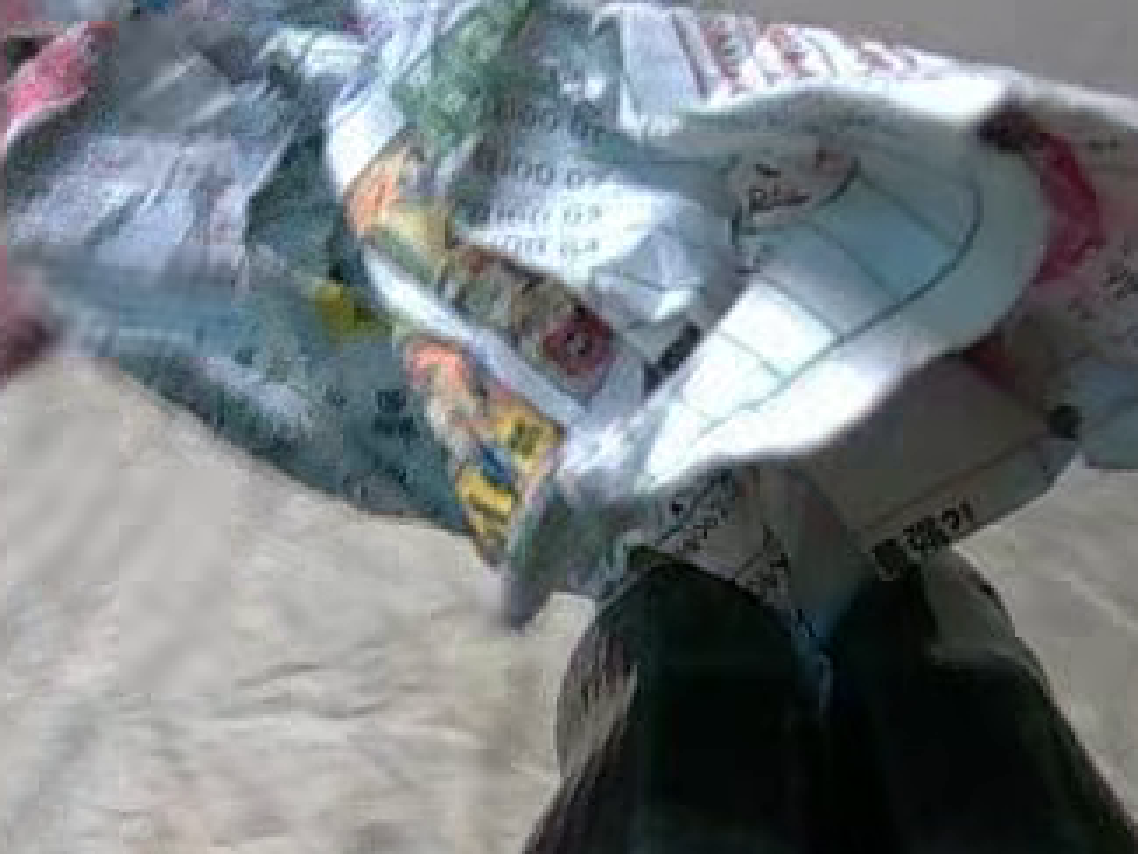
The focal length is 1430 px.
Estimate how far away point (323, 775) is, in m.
0.611
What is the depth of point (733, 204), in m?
0.081
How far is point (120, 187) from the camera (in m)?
0.119
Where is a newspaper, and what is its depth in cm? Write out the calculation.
Pixel: (583, 264)
Edges: (520, 618), (754, 18)
Apparent span = sqrt((754 - 520)^2 + (618 - 18)^2) = 644 px
Real span: about 4.2 cm
Distance from the camera = focal length * real span / apparent span = 1430 * 4.2 / 644 = 9.3 cm
